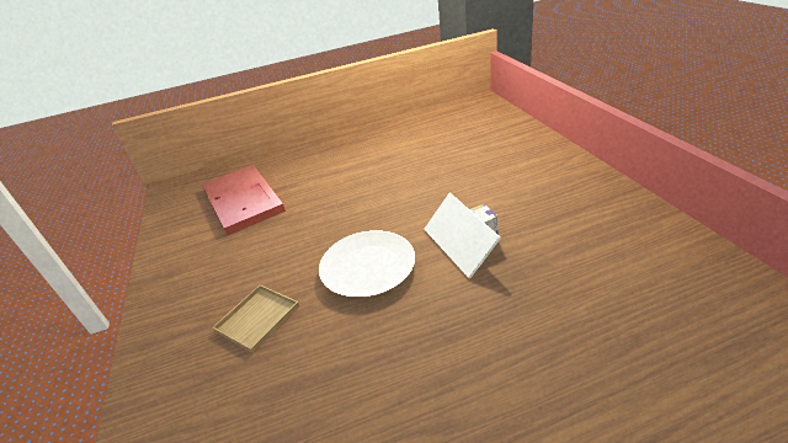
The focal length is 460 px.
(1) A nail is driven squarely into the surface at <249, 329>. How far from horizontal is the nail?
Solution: 90°
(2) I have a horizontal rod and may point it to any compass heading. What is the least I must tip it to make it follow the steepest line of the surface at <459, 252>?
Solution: 45°
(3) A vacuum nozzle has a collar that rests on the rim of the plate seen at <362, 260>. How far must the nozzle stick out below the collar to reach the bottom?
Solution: 14 mm
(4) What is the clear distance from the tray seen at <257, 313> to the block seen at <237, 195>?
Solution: 196 mm
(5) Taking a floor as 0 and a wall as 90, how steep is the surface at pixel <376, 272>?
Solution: 0°
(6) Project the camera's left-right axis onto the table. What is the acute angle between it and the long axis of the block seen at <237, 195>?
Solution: 59°
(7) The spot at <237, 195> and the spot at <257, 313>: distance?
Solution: 360 mm
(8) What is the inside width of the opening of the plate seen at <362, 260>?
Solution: 156 mm
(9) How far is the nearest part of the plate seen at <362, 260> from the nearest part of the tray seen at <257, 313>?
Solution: 49 mm
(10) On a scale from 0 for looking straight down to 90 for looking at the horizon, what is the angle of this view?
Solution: 53°
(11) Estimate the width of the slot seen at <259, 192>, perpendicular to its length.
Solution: 22 mm
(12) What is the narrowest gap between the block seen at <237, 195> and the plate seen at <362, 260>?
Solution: 193 mm
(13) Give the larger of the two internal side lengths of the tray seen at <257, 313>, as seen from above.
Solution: 98 mm
